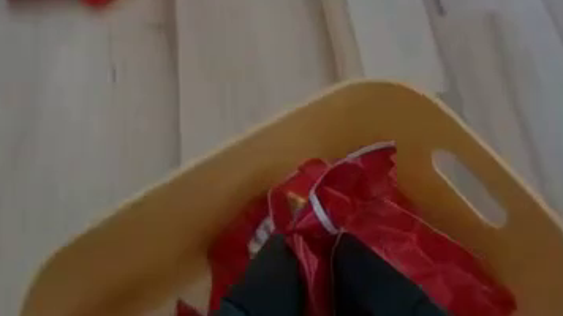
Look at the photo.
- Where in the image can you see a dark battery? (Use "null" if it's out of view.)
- null
